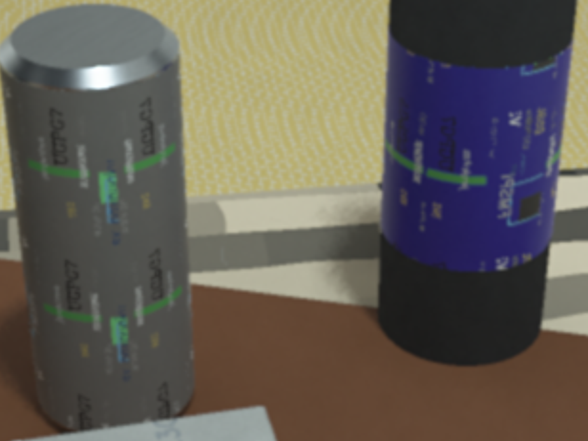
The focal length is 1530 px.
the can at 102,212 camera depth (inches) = 17.7
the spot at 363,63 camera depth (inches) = 96.4
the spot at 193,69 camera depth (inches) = 95.7
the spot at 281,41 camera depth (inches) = 99.3
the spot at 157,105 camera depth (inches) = 17.4
